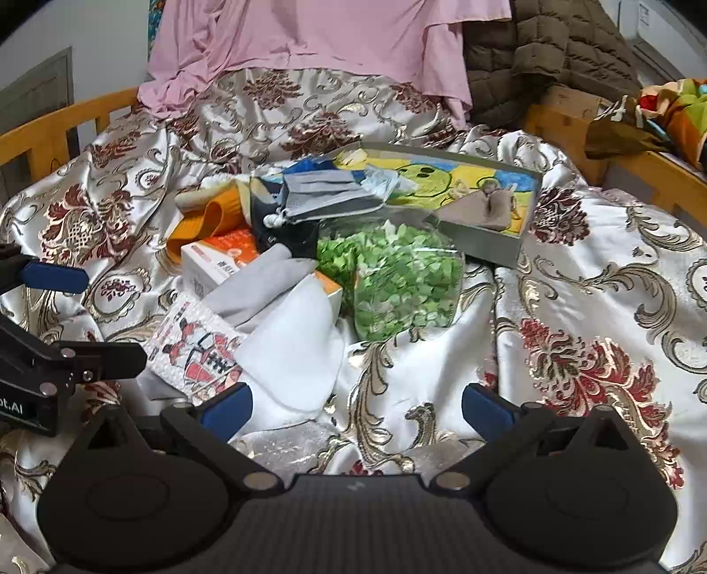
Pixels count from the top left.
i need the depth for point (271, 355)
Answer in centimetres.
18.8 cm.
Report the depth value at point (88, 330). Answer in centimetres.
18.2 cm.
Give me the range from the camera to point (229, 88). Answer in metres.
0.684 m.
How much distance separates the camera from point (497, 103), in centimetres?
68.6 cm.
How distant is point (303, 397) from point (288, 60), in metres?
0.926 m.
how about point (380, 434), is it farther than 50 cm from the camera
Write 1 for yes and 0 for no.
0
